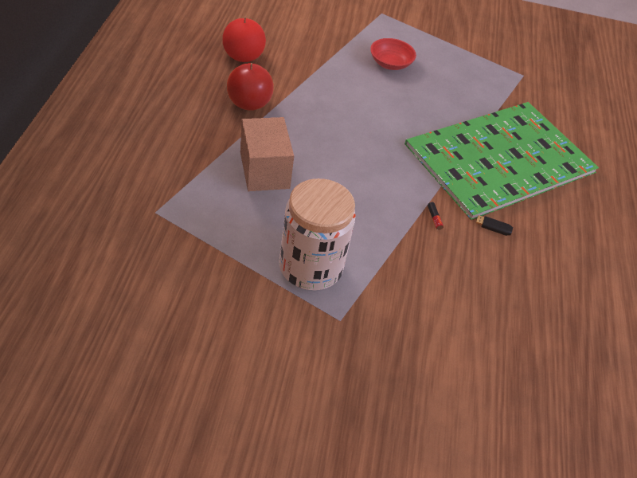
I want to know how far the book at 500,158 is from the battery at 435,216.
Options: 24.4cm | 34.5cm | 12.2cm | 17.3cm
17.3cm
Measure the bowl at 392,53 to the box at 266,154, straight line.
Options: 27.8cm | 40.8cm
40.8cm
Does the box at 266,154 appear closer to the camera than the bowl at 392,53 in this picture?
Options: Yes | No
Yes
What distance separates point 361,1 from point 342,248?
Options: 135.1cm | 68.3cm
68.3cm
Roughly how far is point 602,413 from point 435,430 in the actual scene?
Options: 20.3cm | 6.6cm | 3.7cm | 11.6cm
20.3cm
Tell me the distance from the camera to the book at 500,158.
Options: 63.8cm | 106.4cm
106.4cm
distance from camera to point 342,248?
Options: 82.5cm | 56.8cm
82.5cm
Say the depth of the battery at 435,216.
Options: 33.7cm | 19.9cm | 97.1cm | 57.2cm
97.1cm
